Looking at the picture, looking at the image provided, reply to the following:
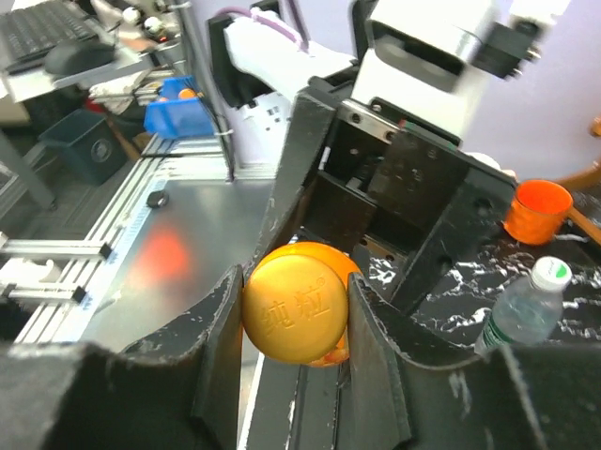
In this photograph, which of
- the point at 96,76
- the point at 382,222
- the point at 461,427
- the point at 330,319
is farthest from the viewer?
the point at 96,76

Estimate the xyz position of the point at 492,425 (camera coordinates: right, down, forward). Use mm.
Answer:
(18, 19, 35)

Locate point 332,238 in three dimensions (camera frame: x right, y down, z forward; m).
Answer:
(0.018, 0.006, 0.233)

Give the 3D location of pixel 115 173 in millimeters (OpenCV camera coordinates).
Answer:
(-1214, -354, 2345)

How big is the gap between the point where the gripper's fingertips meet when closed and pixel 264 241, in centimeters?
5.4

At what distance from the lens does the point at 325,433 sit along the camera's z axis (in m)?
0.501

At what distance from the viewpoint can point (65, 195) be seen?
7.439ft

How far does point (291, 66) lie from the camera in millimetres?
360

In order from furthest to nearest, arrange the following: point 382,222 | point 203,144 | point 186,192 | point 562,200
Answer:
point 203,144 → point 186,192 → point 562,200 → point 382,222

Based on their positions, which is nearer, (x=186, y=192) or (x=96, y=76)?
(x=96, y=76)

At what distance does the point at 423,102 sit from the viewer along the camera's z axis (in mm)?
175

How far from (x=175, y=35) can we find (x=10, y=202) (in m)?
1.907

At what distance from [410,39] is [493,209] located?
0.079m

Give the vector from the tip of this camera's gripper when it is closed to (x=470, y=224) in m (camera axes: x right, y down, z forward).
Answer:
(0.077, -0.021, 0.016)

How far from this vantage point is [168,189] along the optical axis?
899mm

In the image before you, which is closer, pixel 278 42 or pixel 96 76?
pixel 278 42

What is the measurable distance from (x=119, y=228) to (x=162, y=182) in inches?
6.35

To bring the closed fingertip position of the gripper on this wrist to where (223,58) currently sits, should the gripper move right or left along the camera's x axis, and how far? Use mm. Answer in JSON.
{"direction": "left", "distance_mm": 98}

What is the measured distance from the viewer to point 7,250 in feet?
2.583

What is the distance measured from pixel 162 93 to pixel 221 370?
3.766 ft

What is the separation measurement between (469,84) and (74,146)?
7.768 ft

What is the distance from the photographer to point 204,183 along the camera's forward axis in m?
0.900

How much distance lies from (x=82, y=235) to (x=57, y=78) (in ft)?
5.600

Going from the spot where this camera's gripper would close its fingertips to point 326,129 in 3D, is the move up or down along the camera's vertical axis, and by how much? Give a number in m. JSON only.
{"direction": "up", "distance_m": 0.067}

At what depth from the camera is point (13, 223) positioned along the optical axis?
2.160 metres

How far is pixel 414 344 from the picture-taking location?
0.074 m

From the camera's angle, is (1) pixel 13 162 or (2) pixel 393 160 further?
(1) pixel 13 162
